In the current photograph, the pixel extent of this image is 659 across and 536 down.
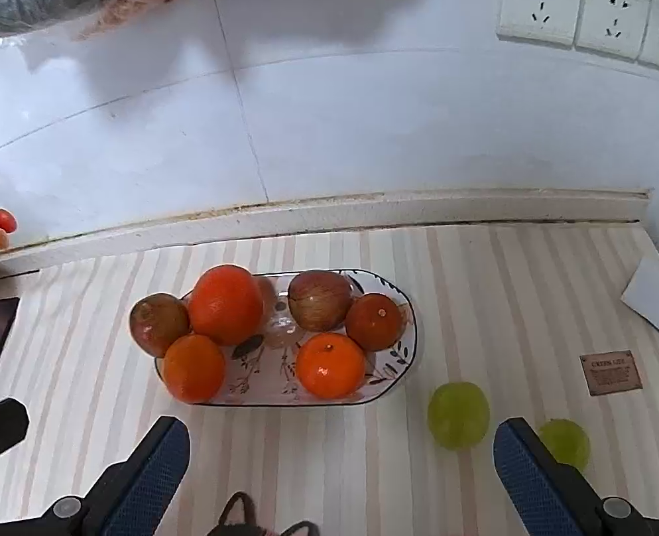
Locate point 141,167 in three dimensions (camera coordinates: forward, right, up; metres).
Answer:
(0.466, -0.234, 0.130)

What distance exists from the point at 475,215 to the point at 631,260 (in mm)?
236

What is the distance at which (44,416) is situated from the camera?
0.398 metres

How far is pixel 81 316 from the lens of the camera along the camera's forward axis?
497 millimetres

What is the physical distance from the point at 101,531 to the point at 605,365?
0.467 m

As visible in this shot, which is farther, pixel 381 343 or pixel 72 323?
pixel 72 323

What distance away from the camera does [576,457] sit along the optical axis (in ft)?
0.895

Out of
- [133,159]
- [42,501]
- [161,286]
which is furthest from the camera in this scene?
[161,286]

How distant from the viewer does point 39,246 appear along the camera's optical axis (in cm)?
55.3

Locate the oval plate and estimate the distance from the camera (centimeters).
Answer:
[396,366], 37.6 centimeters

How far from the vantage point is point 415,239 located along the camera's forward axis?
0.510 m

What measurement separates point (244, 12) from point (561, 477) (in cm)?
40.9

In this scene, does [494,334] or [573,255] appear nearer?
[494,334]

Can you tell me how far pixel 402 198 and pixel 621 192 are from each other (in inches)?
12.99

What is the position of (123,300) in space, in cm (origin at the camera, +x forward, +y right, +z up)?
(50.4, -27.8, -3.8)

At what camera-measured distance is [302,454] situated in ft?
1.154

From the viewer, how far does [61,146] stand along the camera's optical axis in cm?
42.5

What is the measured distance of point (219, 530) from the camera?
308mm
